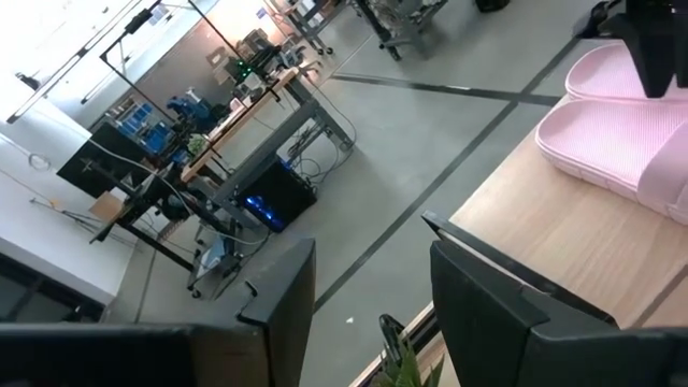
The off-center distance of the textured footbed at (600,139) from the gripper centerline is 24 centimeters to the right.
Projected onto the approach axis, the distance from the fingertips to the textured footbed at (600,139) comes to 25 centimeters.
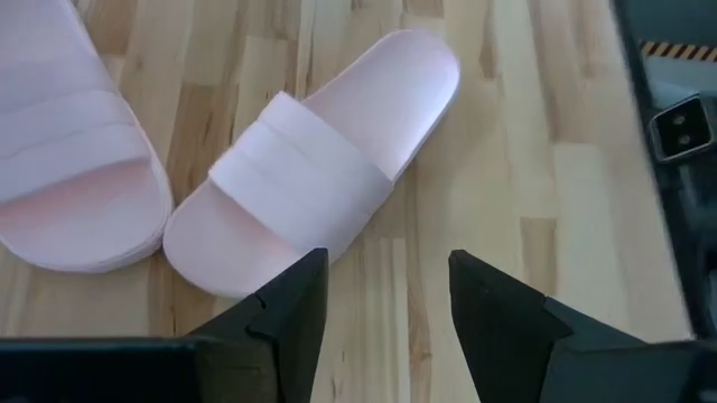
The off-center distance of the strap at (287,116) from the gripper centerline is 5 centimeters to the left.
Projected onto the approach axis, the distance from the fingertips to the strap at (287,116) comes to 12 centimeters.
